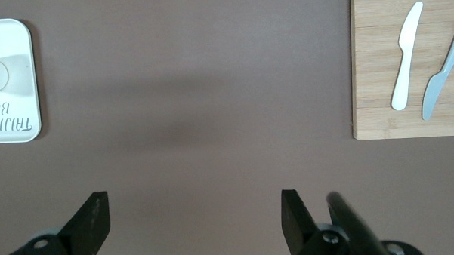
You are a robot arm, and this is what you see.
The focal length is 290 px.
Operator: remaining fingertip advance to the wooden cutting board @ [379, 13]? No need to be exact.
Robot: approx. 12 inches
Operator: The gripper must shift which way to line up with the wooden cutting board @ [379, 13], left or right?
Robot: right
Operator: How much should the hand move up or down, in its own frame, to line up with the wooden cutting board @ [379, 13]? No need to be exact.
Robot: 6 inches up
